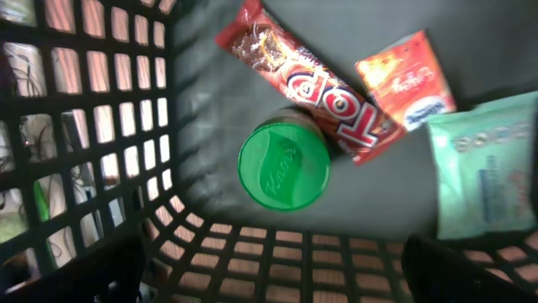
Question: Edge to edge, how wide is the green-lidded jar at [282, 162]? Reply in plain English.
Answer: Width-wise, the green-lidded jar at [282, 162] comes in at 0.055 meters.

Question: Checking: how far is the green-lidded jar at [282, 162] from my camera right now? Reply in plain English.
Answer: The scene depth at the green-lidded jar at [282, 162] is 0.158 meters.

